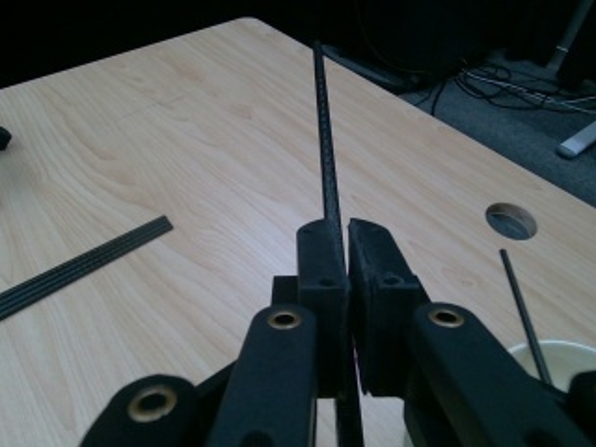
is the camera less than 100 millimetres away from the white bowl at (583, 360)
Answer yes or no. no
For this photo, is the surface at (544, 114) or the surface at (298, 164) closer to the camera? the surface at (298, 164)
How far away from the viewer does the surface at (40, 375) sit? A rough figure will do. 285 millimetres
